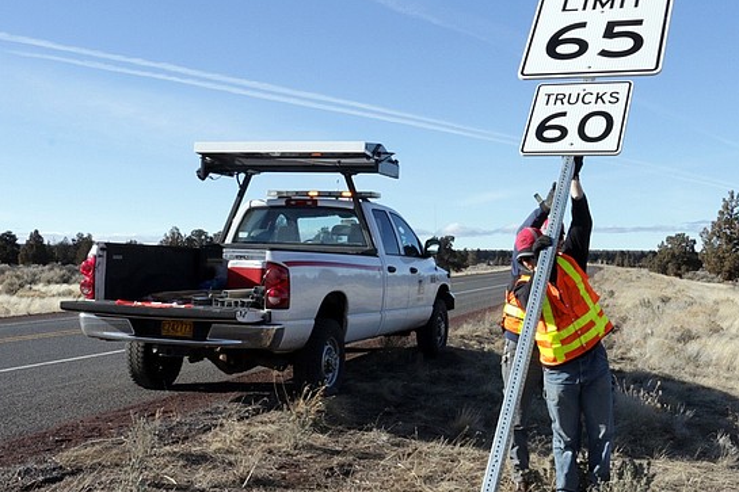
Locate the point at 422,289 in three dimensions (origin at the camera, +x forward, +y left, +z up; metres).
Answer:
(10.57, -0.67, -0.55)

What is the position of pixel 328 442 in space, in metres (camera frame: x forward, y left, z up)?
(6.54, 0.31, -1.53)

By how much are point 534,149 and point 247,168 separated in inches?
232

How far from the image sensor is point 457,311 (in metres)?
22.4

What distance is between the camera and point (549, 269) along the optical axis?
13.7ft

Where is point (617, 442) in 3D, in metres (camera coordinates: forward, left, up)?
(7.04, -2.12, -1.68)

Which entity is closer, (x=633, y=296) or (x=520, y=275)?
(x=520, y=275)

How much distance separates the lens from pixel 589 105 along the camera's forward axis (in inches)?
161

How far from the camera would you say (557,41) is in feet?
14.0

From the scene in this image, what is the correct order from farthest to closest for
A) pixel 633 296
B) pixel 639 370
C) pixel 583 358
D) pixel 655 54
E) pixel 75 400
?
pixel 633 296, pixel 639 370, pixel 75 400, pixel 583 358, pixel 655 54

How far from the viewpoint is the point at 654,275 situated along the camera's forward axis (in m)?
60.4

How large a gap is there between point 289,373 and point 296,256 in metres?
3.06

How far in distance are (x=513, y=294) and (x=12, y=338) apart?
40.2ft

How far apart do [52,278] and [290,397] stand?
38.0m

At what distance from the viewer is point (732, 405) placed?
9.46 m

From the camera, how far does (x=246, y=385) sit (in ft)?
31.5

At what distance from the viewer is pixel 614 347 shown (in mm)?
13959

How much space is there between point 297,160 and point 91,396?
332cm

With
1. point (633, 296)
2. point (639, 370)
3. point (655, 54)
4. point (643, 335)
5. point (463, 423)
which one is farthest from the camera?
point (633, 296)

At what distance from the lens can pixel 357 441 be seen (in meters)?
6.68

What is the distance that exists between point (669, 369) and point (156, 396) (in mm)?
7055

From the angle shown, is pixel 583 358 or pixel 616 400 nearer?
pixel 583 358
